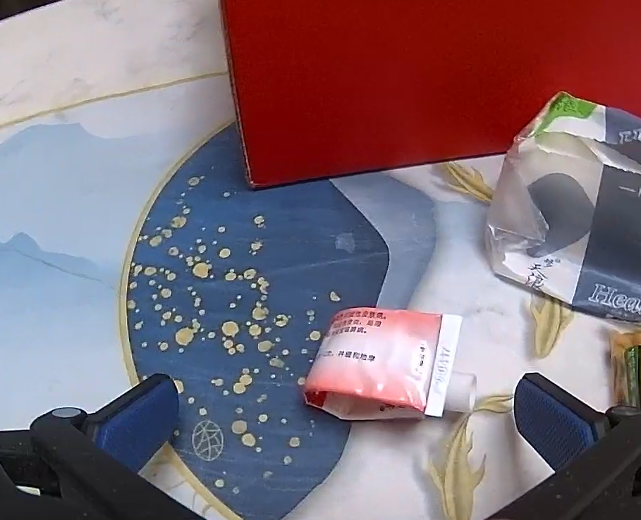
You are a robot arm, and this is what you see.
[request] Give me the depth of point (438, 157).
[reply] The depth is 0.228 metres.
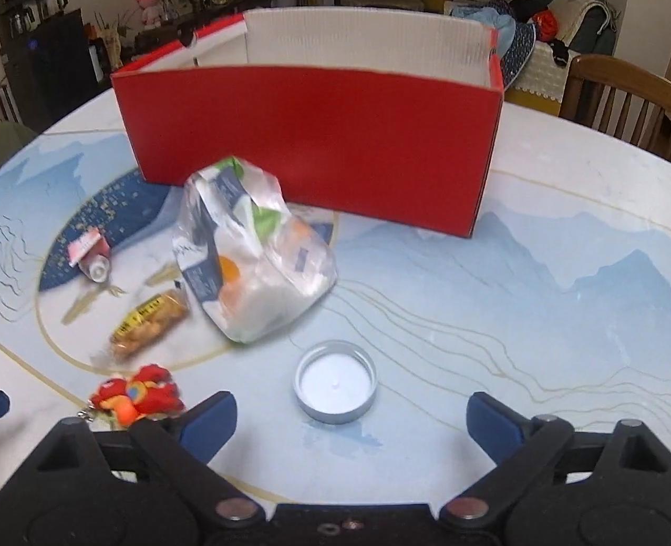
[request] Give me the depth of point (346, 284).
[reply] The depth is 0.232 metres.
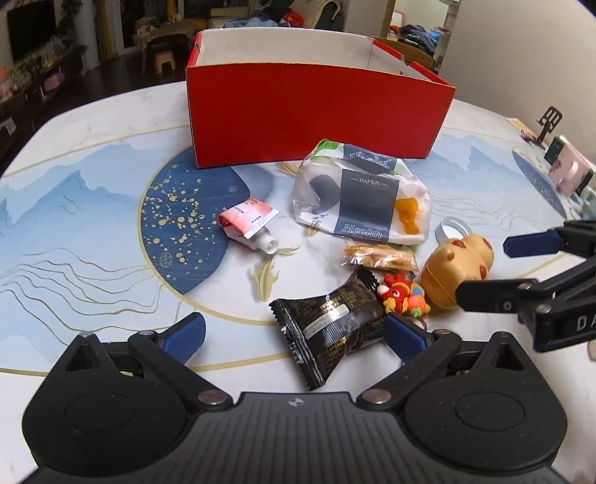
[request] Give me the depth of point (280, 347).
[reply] The depth is 0.169 metres.
